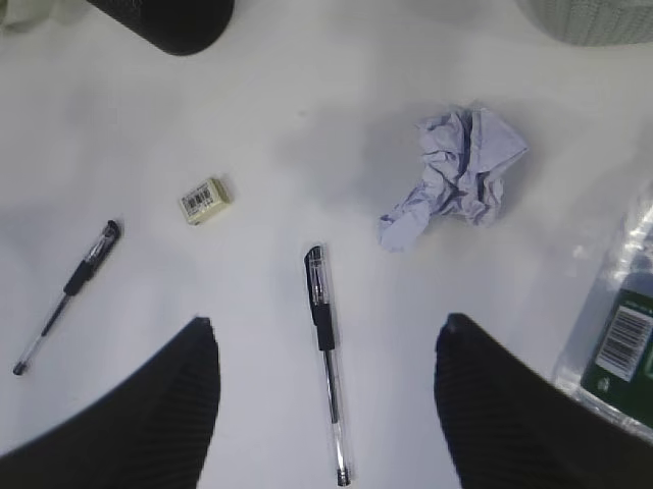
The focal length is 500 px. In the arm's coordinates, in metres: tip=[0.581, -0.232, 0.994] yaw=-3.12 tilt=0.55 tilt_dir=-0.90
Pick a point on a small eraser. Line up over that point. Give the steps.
Small eraser: pixel (207, 199)
Where the gripper would land: (432, 265)
Gap right in the picture: about -0.158 m
Gap up in the picture: about 0.045 m
Picture right, in the arm's axes = (cos(yaw), sin(yaw)) = (cos(-3.12), sin(-3.12)) = (-1.000, -0.022)
Picture up, in the arm's axes = (-sin(yaw), cos(yaw)) = (0.022, -1.000)
Move = gap right * picture right + gap up * picture up = -0.158 * (-1.000, -0.022) + 0.045 * (0.022, -1.000) = (0.159, -0.042) m
Target = tip + move = (0.581, -0.232) + (0.159, -0.042) = (0.740, -0.274) m
Length of the move = sqrt(0.159^2 + (-0.042)^2) = 0.164 m
Lined up before moving (within 0.02 m)? 0.164 >= 0.02, so no
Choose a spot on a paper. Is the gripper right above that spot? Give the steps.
Paper: pixel (470, 147)
Where the gripper would land: (432, 265)
Gap right in the picture: about 0.025 m
Gap up in the picture: about 0.068 m
Picture right, in the arm's axes = (cos(yaw), sin(yaw)) = (cos(-3.12), sin(-3.12)) = (-1.000, -0.022)
Picture up, in the arm's axes = (-sin(yaw), cos(yaw)) = (0.022, -1.000)
Move = gap right * picture right + gap up * picture up = 0.025 * (-1.000, -0.022) + 0.068 * (0.022, -1.000) = (-0.024, -0.069) m
Target = tip + move = (0.581, -0.232) + (-0.024, -0.069) = (0.557, -0.301) m
Length of the move = sqrt((-0.024)^2 + (-0.069)^2) = 0.073 m
Lined up (within 0.02 m)? 0.073 >= 0.02, so no
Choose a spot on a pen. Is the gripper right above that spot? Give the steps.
Pen: pixel (94, 259)
Where the gripper would land: (432, 265)
Gap right in the picture: about -0.259 m
Gap up in the picture: about 0.002 m
Picture right, in the arm's axes = (cos(yaw), sin(yaw)) = (cos(-3.12), sin(-3.12)) = (-1.000, -0.022)
Picture up, in the arm's axes = (-sin(yaw), cos(yaw)) = (0.022, -1.000)
Move = gap right * picture right + gap up * picture up = -0.259 * (-1.000, -0.022) + 0.002 * (0.022, -1.000) = (0.259, 0.004) m
Target = tip + move = (0.581, -0.232) + (0.259, 0.004) = (0.840, -0.228) m
Length of the move = sqrt(0.259^2 + 0.004^2) = 0.259 m
Lined up (within 0.02 m)? 0.259 >= 0.02, so no
